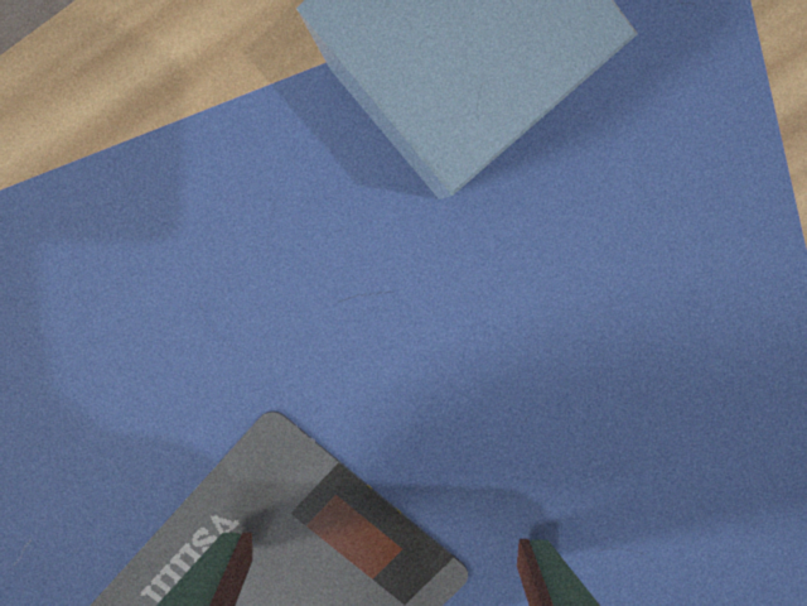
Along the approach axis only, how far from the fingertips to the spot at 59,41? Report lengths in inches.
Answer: 0.3 inches.
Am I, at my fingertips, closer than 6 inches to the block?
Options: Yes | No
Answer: Yes
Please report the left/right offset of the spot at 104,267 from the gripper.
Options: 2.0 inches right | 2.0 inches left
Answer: 2.0 inches left
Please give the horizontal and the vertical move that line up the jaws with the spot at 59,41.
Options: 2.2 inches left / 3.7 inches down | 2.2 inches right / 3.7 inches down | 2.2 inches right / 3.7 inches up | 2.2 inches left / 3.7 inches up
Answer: 2.2 inches left / 3.7 inches up
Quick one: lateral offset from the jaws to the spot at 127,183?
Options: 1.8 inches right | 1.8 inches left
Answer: 1.8 inches left
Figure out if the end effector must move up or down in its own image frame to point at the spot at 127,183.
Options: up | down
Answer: up
